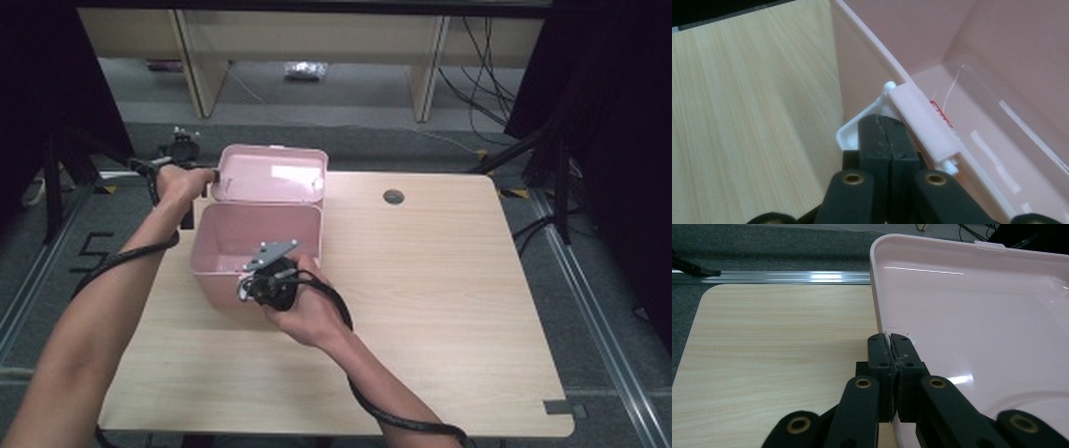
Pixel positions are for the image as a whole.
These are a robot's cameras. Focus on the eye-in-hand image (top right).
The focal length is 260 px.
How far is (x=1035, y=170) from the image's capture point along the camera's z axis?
0.22 m

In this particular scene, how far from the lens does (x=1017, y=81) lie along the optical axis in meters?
0.24

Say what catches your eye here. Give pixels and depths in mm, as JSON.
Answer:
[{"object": "pink box", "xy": [987, 48], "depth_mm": 255}]

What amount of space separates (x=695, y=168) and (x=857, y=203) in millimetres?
197

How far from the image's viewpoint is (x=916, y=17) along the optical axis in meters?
0.22

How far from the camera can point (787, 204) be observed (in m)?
0.19

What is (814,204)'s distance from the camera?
0.19 metres

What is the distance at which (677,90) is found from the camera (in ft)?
0.78

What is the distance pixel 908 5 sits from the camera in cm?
20.4

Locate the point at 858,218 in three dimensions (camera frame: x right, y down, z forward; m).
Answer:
(-0.003, 0.023, 0.055)

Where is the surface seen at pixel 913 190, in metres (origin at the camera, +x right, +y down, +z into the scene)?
(0.011, 0.020, 0.068)

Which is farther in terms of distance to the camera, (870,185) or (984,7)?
(984,7)

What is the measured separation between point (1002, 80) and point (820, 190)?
0.20 meters

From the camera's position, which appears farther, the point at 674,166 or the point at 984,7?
the point at 984,7

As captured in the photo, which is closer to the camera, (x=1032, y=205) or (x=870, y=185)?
(x=870, y=185)

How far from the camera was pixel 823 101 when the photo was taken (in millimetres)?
247

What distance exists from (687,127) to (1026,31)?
0.30m

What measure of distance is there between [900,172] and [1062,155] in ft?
0.72
